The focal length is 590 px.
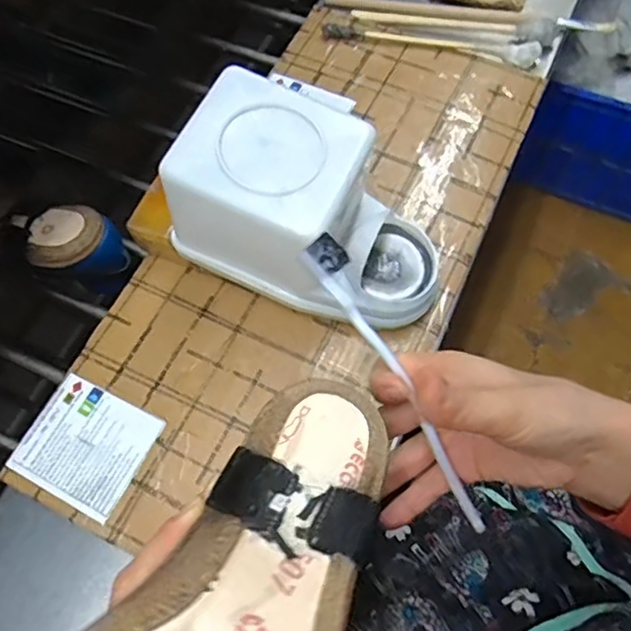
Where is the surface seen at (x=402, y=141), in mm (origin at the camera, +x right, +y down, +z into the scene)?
(75, -150, 507)

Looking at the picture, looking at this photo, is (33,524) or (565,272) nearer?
(33,524)

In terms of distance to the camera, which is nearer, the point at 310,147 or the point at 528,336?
the point at 310,147

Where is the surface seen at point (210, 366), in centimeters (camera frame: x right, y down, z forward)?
(-7.7, 3.7, 42.9)

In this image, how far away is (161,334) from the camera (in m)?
0.44

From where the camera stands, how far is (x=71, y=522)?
1.281 feet

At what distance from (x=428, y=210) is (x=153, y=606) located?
37.1 centimetres

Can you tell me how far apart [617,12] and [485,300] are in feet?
2.04

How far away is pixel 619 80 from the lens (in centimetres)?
118.5

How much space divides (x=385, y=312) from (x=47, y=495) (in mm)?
261

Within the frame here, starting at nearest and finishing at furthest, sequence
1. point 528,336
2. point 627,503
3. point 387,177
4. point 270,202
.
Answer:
point 627,503 → point 270,202 → point 387,177 → point 528,336

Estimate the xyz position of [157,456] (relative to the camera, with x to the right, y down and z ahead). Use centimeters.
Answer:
(-10.9, 9.7, 40.4)

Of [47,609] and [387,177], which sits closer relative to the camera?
[47,609]

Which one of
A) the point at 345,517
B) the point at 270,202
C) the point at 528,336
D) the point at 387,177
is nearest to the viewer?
the point at 345,517

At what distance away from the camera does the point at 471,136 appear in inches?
19.88

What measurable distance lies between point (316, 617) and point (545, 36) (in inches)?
21.30

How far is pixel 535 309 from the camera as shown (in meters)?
1.29

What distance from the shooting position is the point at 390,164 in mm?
498

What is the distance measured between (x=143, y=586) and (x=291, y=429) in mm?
85

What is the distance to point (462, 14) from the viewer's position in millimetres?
561

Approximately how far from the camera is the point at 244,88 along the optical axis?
14.65 inches

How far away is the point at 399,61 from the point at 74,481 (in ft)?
1.46

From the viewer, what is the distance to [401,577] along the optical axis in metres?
0.45
